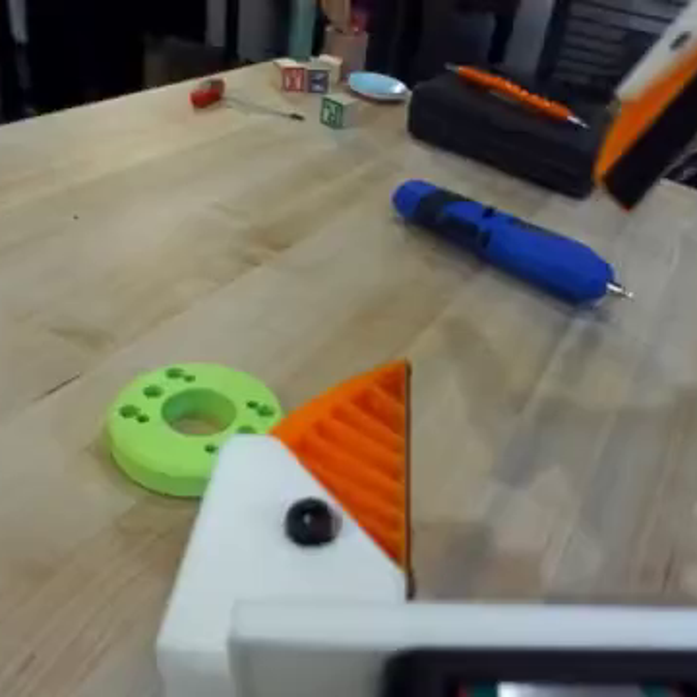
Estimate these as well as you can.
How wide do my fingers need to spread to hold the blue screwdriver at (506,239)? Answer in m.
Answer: 0.045
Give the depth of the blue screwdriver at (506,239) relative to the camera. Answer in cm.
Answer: 58.4
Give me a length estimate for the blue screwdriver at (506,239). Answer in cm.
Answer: 22.3
